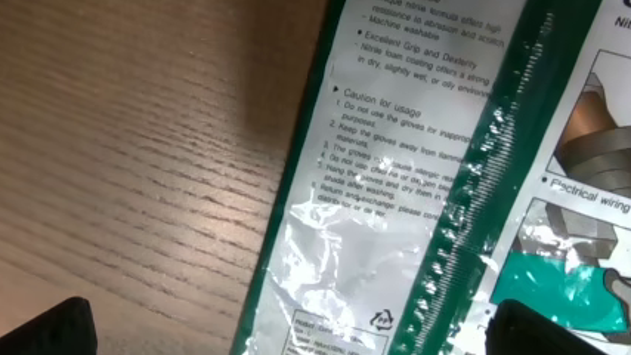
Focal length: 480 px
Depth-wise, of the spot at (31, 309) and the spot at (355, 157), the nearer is the spot at (355, 157).
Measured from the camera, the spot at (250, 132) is 16.6 cm away.
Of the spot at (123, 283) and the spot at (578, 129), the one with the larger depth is the spot at (123, 283).
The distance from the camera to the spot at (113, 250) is 18.0 cm.
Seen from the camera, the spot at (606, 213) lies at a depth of 15.9 cm.
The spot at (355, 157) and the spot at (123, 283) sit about 10.2 cm from each other.
